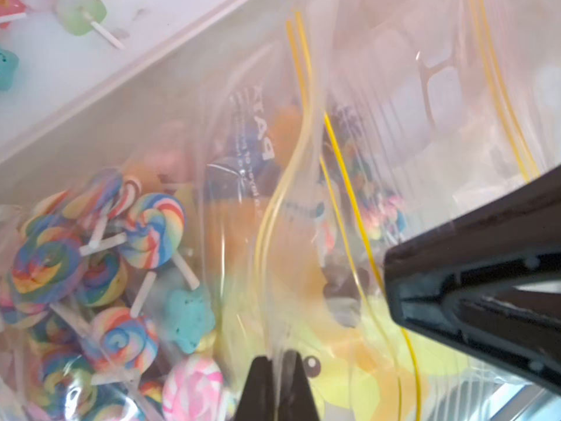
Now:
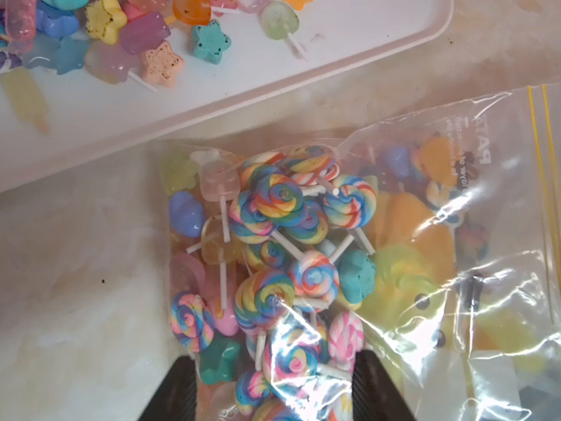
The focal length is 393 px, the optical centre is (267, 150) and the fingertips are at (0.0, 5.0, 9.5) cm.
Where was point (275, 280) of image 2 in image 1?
[59, 365]
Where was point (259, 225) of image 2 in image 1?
[29, 303]
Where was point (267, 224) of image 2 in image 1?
[36, 299]
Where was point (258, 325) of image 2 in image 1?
[58, 417]
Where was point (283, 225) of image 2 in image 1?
[57, 295]
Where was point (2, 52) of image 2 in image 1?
out of view
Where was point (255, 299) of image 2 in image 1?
[43, 392]
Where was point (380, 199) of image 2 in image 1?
[201, 214]
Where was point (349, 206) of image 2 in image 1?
[146, 239]
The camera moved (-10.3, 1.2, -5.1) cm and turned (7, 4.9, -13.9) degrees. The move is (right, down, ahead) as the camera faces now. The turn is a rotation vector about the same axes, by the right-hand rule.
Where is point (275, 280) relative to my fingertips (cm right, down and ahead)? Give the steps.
In image 1: (59, 365)
Lens distortion: small
Corrected for the turn = (59, 365) rotated by (-7, -4.9, 13.9) degrees = (-63, 377)
Shift in x = -63 - 275 = -338 px
Pixels from centre = -63 - 267 = -330 px
Depth = (focal length * move right - pixels from centre * move ahead) / shift = (393 * (-10.3) - (-330) * (-5.1)) / (-338) = (-4047.9 - 1683) / (-338) = -5730.9 / (-338) = 17.0 cm
Right of the camera: about 0.3 cm
Down from the camera: about 5.3 cm
Offset = (right, down, depth) - fingertips = (0.3, 5.3, 17.0) - (0.0, 5.0, 9.5) = (0.3, 0.3, 7.5) cm
Between the fingers? no
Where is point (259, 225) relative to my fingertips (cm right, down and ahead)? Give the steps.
In image 1: (29, 303)
Lens distortion: small
Corrected for the turn = (29, 303) rotated by (-7, -4.9, 13.9) degrees = (-73, 298)
Shift in x = -73 - 259 = -332 px
Pixels from centre = -73 - 267 = -340 px
Depth = (focal length * move right - pixels from centre * move ahead) / shift = (393 * (-10.3) - (-340) * (-5.1)) / (-332) = (-4047.9 - 1734) / (-332) = -5781.9 / (-332) = 17.4 cm
Right of the camera: about -0.3 cm
Down from the camera: about 3.1 cm
Offset = (right, down, depth) - fingertips = (-0.3, 3.1, 17.4) - (0.0, 5.0, 9.5) = (-0.3, -1.9, 7.9) cm
Between the fingers? no
